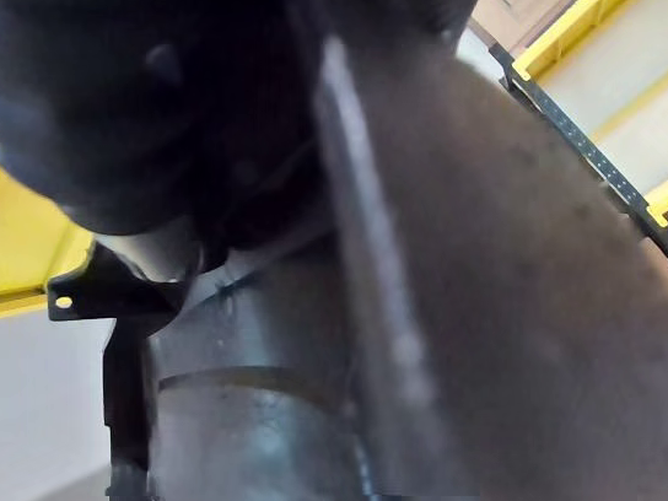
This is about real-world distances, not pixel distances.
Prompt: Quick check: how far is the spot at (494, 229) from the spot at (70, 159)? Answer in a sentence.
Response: The real-world distance between the spot at (494, 229) and the spot at (70, 159) is approximately 82 mm.

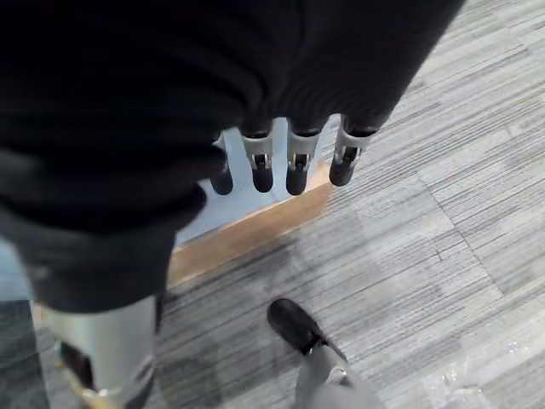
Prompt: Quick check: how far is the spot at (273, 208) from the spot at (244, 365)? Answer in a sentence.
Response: The real-world distance between the spot at (273, 208) and the spot at (244, 365) is approximately 329 mm.

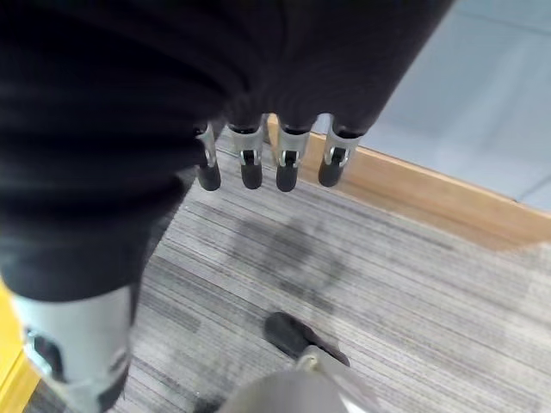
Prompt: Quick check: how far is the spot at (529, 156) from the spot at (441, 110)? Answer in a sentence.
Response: The real-world distance between the spot at (529, 156) and the spot at (441, 110) is approximately 101 mm.

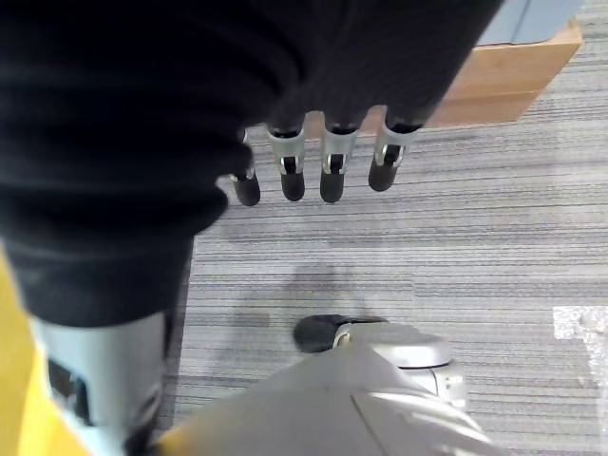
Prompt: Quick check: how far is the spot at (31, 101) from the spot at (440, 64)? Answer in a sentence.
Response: The real-world distance between the spot at (31, 101) and the spot at (440, 64) is approximately 81 mm.

